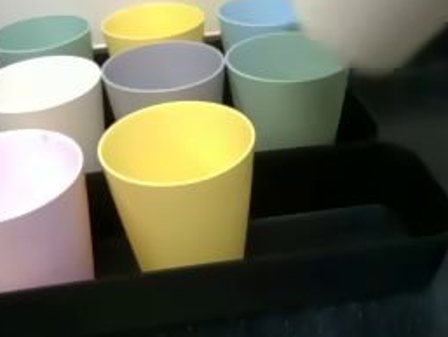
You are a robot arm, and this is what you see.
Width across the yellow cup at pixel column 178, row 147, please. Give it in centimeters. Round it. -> About 6 cm.
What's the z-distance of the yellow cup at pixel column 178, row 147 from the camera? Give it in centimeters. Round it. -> About 31 cm.
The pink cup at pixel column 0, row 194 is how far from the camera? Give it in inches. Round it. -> About 12 in.
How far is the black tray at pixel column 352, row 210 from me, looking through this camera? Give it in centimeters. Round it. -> About 35 cm.
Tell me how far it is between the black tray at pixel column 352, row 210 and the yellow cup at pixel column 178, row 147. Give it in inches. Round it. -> About 5 in.
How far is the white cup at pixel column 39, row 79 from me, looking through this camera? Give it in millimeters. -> About 377 mm.
